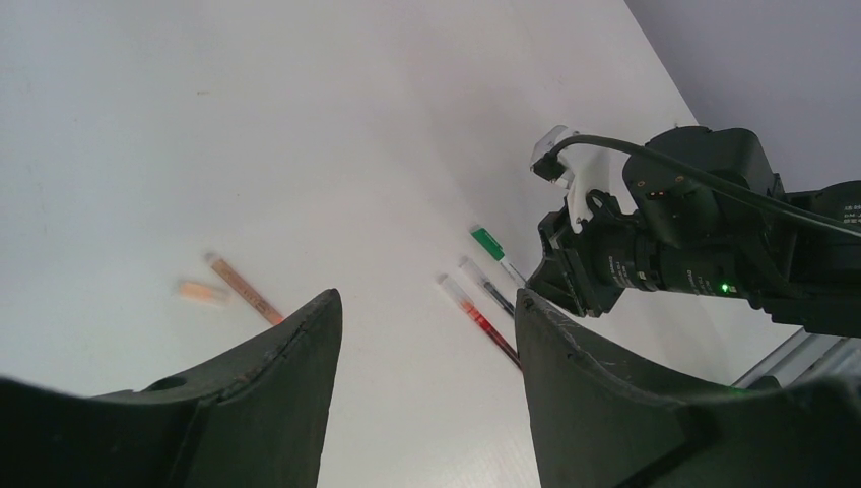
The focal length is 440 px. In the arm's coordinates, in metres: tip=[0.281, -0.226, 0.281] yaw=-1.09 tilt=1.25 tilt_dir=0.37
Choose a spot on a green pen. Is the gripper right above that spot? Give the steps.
Green pen: pixel (479, 233)
Spot straight below the gripper: (334, 364)
Offset right in the image ≈ 0.146 m
Offset up in the image ≈ 0.141 m
Image right, in the arm's axes = (cos(yaw), sin(yaw)) = (cos(-1.09), sin(-1.09)) = (0.462, -0.887)
Image up, in the arm's axes = (-sin(yaw), cos(yaw)) = (0.887, 0.462)
Move = offset right × image right + offset up × image up = 0.146 × (0.462, -0.887) + 0.141 × (0.887, 0.462) = (0.193, -0.064) m
Target = tip + move = (0.281, -0.226) + (0.193, -0.064) = (0.474, -0.290) m
Length of the move = √(0.193² + (-0.064)²) = 0.203 m
Lined up (within 0.02 m)? 0.203 ≥ 0.02, so no
